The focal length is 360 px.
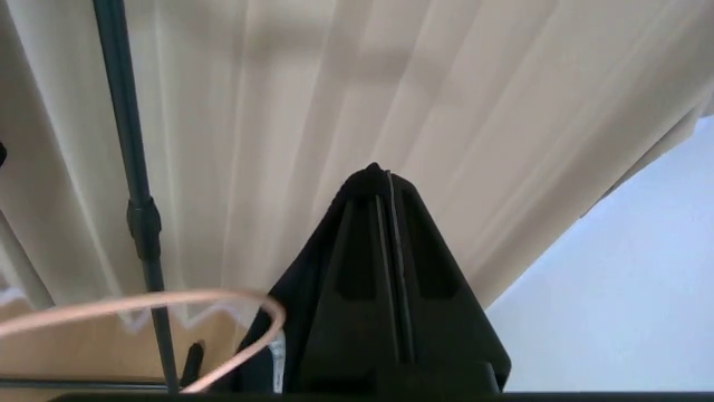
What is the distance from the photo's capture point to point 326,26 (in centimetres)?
50.8

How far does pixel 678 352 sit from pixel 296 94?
2.732ft

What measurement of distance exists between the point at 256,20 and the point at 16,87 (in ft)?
1.286

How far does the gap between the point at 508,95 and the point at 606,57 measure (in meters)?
0.160

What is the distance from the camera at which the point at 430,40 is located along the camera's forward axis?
531 mm

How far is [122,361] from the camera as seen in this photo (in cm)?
99.6

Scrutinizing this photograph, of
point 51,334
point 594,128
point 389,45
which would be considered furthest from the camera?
point 51,334

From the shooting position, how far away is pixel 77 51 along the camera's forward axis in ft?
1.681

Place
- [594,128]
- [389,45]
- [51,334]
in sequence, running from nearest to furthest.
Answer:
[389,45]
[594,128]
[51,334]

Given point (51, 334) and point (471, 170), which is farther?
point (51, 334)

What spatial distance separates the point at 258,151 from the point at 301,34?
237 mm

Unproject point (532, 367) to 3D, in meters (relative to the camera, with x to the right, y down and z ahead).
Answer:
(0.472, 0.445, 0.973)

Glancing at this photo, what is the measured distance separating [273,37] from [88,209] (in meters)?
0.573

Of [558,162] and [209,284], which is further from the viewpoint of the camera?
[209,284]

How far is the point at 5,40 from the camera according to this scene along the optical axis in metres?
0.490

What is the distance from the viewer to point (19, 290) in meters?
0.924

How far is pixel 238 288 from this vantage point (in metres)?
1.021

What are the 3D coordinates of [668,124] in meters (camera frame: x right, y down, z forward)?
(0.553, -0.141, 0.637)

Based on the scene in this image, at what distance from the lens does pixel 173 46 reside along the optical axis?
51.5 centimetres

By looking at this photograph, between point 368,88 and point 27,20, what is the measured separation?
0.481 meters

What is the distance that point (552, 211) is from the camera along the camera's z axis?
0.809m

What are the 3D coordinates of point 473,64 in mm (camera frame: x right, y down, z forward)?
(181, -218, 563)
